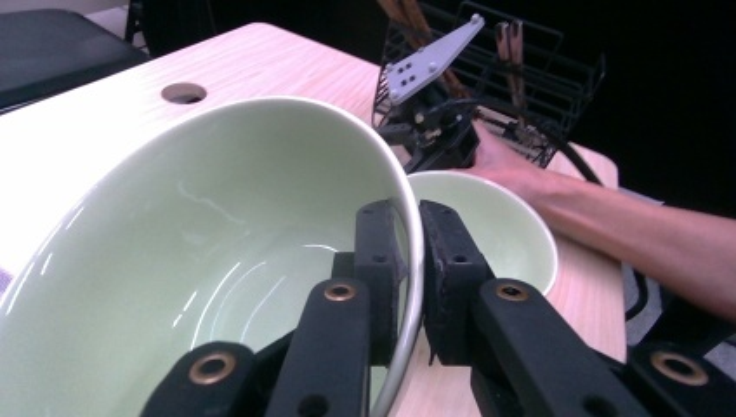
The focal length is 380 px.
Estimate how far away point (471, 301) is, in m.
0.073
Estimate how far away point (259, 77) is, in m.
0.502
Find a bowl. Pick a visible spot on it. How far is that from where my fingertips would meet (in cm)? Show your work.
Where the fingertips would meet: pixel (400, 233), depth ≈ 11.4 cm
Bowl: pixel (507, 228), depth ≈ 27.5 cm
Forward = object depth − fingertip depth = 27.5 − 11.4 = 16.1 cm
Right of the fingertips ≈ 9.2 cm
Down from the fingertips ≈ 0.7 cm
Distance = √(forward² + right² + down²) = √(16.1² + 9.2² + 0.7²) = 18.6 cm
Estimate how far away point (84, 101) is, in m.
0.399
